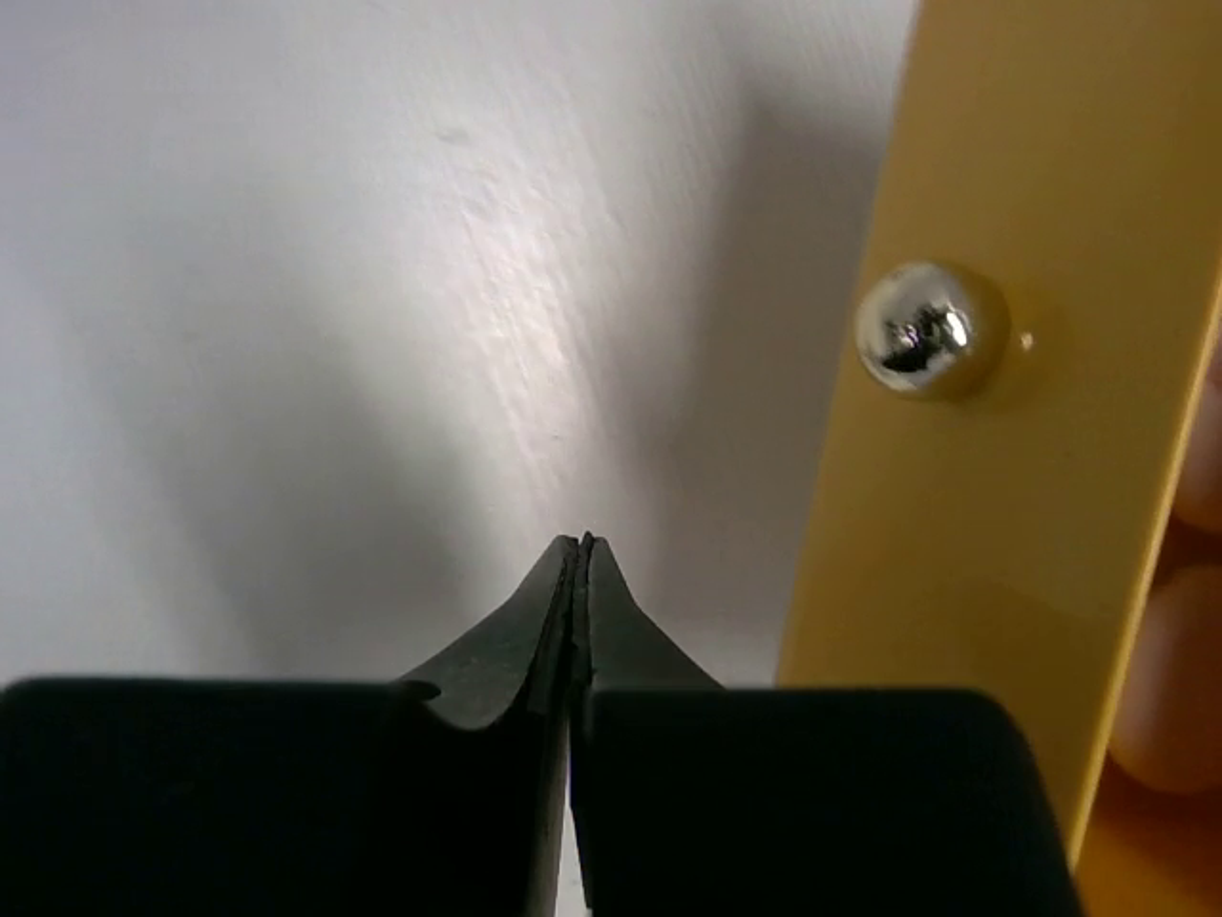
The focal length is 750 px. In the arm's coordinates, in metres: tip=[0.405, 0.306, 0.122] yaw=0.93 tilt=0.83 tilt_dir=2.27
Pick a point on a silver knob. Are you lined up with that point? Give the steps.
Silver knob: pixel (930, 319)
Spot straight below the gripper: (517, 494)
Offset right in the image ≈ 0.047 m
Offset up in the image ≈ 0.042 m
Image right, in the arm's axes = (cos(yaw), sin(yaw)) = (cos(0.93), sin(0.93)) = (0.598, 0.802)
Image up, in the arm's axes = (-sin(yaw), cos(yaw)) = (-0.802, 0.598)
Move = offset right × image right + offset up × image up = 0.047 × (0.598, 0.802) + 0.042 × (-0.802, 0.598) = (-0.006, 0.063) m
Target = tip + move = (0.405, 0.306) + (-0.006, 0.063) = (0.399, 0.369) m
Length of the move = √((-0.006)² + 0.063²) = 0.063 m
Lined up (within 0.02 m)? 0.063 ≥ 0.02, so no
